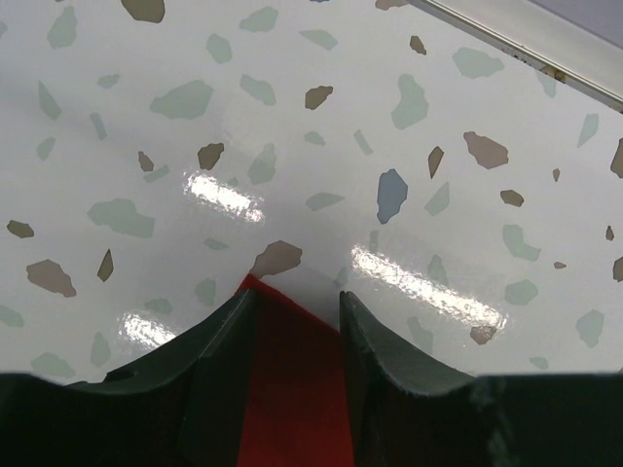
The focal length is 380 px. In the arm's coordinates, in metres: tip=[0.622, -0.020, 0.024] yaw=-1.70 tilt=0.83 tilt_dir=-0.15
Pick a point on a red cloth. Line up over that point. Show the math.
Red cloth: at (297, 427)
Where the gripper would land: (297, 296)
Gap right in the image: about 0.000 m
Gap up in the image: about -0.054 m
Image right, in the arm's axes = (cos(yaw), sin(yaw)) = (cos(-1.70), sin(-1.70)) = (-0.129, -0.992)
Image up, in the arm's axes = (-sin(yaw), cos(yaw)) = (0.992, -0.129)
Move = gap right * image right + gap up * image up = 0.000 * (-0.129, -0.992) + (-0.054) * (0.992, -0.129) = (-0.054, 0.007) m
Target = tip + move = (0.622, -0.020) + (-0.054, 0.007) = (0.568, -0.013) m
Distance to move = sqrt((-0.054)^2 + 0.007^2) = 0.054 m
Lined up before the move (within 0.02 m)? 0.054 >= 0.02, so no
